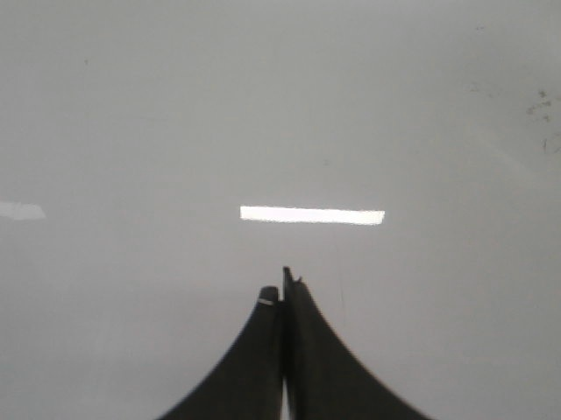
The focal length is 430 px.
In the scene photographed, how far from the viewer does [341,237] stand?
35.8 cm

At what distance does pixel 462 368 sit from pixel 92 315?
30.0 cm

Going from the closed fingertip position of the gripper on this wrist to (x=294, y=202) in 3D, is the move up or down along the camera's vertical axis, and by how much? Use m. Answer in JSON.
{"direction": "up", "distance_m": 0.030}

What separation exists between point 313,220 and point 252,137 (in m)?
0.087

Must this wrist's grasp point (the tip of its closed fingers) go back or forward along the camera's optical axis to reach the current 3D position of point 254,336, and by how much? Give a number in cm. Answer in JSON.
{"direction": "back", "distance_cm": 3.1}

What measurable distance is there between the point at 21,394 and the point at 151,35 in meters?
0.313

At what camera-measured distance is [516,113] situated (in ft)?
1.225

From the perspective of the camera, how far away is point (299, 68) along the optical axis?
37.5cm

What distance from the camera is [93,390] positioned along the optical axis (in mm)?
345

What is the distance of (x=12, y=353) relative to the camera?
34.8 centimetres

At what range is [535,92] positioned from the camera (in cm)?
37.6

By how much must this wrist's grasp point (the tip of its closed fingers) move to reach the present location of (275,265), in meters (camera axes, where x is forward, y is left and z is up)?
(0.239, 0.005, -0.022)

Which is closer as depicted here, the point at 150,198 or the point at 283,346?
the point at 283,346

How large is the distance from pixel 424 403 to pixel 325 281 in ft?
0.403

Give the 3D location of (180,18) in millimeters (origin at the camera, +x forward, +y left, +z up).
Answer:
(378, 85, 158)

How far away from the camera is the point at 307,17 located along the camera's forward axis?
1.246ft

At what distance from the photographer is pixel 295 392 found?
81mm

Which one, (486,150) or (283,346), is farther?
(486,150)

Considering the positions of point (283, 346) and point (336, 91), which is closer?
point (283, 346)

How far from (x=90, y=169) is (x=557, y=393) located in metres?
0.423

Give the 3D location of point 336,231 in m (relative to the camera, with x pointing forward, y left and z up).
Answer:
(0.359, -0.048, -0.026)

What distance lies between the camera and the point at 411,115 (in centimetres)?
37.1

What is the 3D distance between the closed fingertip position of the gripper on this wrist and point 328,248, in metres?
0.244

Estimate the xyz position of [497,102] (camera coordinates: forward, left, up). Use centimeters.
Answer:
(37.4, -18.9, 8.4)

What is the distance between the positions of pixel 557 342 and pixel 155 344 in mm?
325
